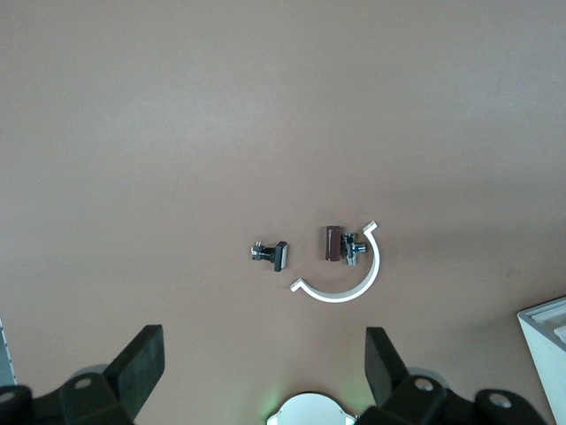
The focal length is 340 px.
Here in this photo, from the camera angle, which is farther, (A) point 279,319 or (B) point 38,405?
(A) point 279,319

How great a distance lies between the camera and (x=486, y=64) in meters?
0.562

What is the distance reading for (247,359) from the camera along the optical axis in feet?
2.314

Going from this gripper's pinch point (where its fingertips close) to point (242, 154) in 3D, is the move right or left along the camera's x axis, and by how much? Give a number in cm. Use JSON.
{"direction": "left", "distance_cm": 6.8}

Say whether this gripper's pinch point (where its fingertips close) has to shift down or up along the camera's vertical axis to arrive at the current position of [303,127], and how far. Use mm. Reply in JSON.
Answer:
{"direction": "up", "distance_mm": 219}

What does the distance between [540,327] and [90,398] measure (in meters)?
0.704

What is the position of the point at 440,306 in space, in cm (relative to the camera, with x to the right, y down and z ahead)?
(29.6, 17.3, 65.2)

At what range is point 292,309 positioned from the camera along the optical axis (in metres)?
0.675

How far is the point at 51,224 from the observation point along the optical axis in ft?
2.220

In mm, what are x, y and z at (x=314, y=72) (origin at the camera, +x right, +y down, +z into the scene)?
(49, -246, 584)

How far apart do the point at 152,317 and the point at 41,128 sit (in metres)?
0.421

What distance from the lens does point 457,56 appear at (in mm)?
563

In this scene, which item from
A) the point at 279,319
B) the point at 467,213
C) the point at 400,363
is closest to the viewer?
the point at 400,363

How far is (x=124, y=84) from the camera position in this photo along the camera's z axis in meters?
0.612

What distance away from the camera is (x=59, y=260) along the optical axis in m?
0.691

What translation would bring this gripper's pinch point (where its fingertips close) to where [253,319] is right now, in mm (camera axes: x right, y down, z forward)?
(-55, 144, 522)

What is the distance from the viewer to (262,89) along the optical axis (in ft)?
1.957

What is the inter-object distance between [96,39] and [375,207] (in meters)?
0.578

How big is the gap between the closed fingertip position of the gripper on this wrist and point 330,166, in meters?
0.484

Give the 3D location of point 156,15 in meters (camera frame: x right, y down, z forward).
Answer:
(-0.222, -0.345, 0.584)

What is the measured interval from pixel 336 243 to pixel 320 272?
7.3cm

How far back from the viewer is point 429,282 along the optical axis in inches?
25.33

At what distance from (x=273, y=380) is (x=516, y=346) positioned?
483 millimetres

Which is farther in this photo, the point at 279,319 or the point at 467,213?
the point at 279,319

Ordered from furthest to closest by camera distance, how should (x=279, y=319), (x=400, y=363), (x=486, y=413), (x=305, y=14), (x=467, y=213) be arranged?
1. (x=279, y=319)
2. (x=467, y=213)
3. (x=305, y=14)
4. (x=400, y=363)
5. (x=486, y=413)

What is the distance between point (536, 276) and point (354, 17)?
1.856 feet

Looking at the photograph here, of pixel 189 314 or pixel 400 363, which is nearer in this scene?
pixel 400 363
